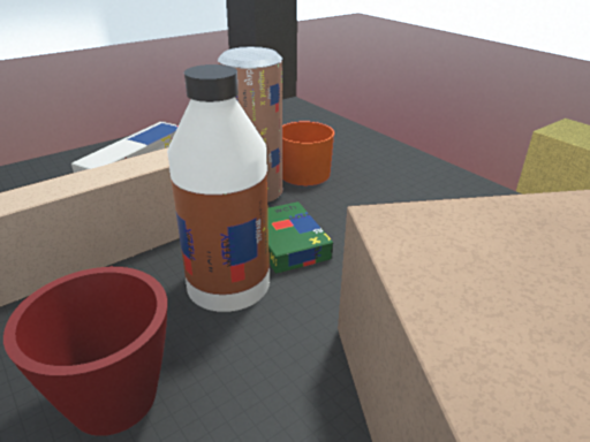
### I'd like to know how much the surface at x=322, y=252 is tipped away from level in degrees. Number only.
90

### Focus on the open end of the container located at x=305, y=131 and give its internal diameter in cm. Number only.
5.5

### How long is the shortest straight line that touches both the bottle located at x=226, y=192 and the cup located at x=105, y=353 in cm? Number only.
4.7

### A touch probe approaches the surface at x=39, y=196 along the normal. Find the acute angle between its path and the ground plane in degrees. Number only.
90

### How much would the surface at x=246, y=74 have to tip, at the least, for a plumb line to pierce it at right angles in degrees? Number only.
90

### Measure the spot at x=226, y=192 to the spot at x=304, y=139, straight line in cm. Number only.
25.1

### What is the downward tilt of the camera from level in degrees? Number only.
33

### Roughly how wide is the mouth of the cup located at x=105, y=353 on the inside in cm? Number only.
6.5

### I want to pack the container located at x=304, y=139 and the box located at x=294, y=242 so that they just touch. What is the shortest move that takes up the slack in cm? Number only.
6.1

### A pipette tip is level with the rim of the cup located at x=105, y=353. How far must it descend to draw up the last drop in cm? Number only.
6.3

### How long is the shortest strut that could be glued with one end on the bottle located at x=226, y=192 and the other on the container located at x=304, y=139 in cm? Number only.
13.1

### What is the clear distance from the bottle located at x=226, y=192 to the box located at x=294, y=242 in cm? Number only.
0.6

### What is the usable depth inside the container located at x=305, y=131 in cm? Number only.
4.5

